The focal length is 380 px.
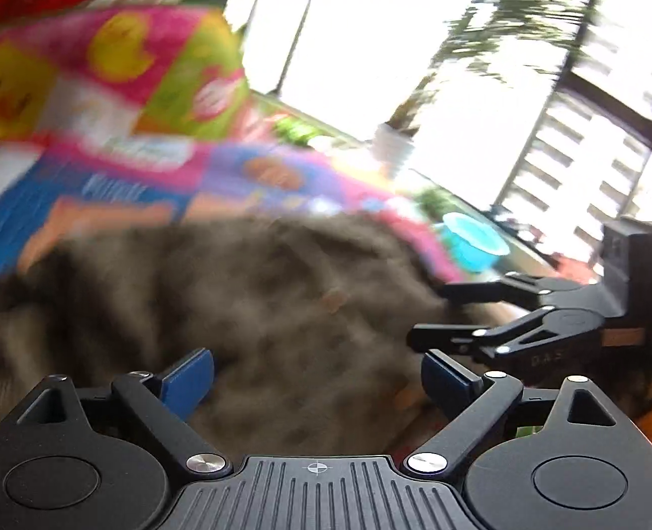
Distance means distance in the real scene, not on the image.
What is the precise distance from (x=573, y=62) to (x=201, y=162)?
6.710 ft

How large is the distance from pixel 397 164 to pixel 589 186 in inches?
44.64

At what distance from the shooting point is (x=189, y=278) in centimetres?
20.0

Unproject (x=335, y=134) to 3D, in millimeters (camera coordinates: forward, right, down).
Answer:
(2489, 65, -899)

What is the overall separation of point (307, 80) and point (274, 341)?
288.8cm

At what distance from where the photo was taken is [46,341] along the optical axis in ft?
0.493

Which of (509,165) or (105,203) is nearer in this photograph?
(105,203)

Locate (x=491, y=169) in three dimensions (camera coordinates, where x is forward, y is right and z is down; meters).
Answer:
(1.996, 0.969, -0.553)

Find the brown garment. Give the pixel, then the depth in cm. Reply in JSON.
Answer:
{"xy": [235, 314], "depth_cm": 19.8}

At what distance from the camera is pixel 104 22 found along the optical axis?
0.463 metres

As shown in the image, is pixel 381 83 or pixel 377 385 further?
pixel 381 83

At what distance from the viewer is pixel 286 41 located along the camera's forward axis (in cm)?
265.8

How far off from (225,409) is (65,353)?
0.087 meters

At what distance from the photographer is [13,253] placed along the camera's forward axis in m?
0.205

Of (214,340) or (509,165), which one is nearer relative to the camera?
(214,340)

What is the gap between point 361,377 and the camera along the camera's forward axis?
0.196 m

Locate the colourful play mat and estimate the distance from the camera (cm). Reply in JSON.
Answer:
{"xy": [79, 97], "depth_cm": 49.6}

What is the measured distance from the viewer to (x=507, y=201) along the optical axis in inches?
79.77

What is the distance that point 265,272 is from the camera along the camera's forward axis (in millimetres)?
231
